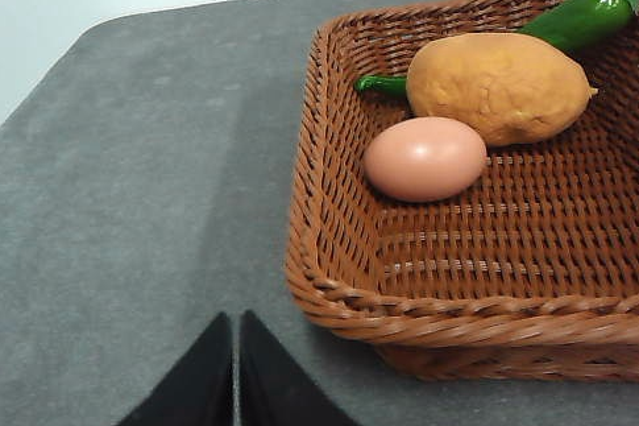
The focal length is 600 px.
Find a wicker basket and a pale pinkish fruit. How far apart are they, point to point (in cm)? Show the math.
Wicker basket: at (332, 290), depth ~ 20.6 cm
Pale pinkish fruit: at (424, 160), depth ~ 29.2 cm
Offset across the image ~ 7.6 cm
Depth offset = 29.2 - 20.6 = 8.6 cm
Straight-line distance = sqrt(offset across the image**2 + depth offset**2) = sqrt(7.6**2 + 8.6**2) = 11.5 cm
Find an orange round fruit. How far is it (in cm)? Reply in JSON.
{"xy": [500, 87], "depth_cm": 30.7}
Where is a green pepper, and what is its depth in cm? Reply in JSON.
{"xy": [585, 15], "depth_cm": 34.3}
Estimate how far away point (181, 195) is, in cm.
38.1
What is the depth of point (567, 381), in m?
0.23
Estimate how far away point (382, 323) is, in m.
0.19
